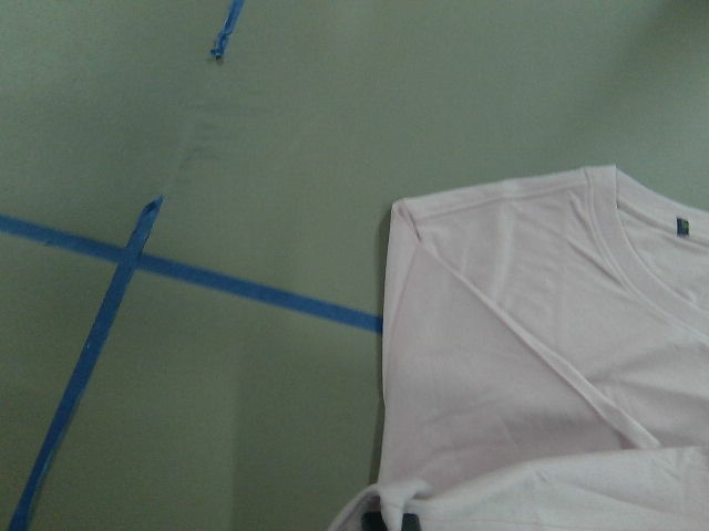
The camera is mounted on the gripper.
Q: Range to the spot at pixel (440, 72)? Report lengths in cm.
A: 37.0cm.
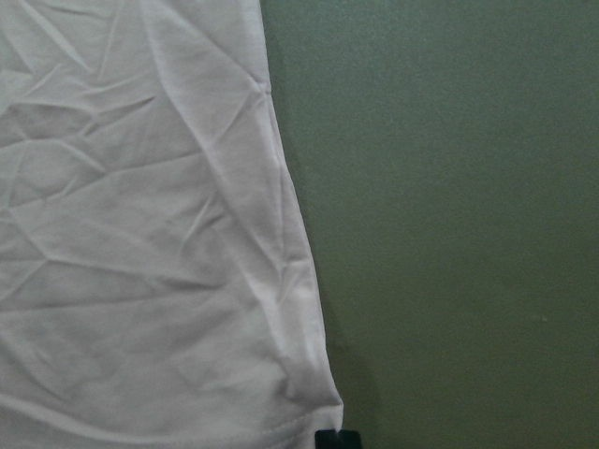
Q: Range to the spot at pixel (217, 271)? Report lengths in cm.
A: 16.7cm.
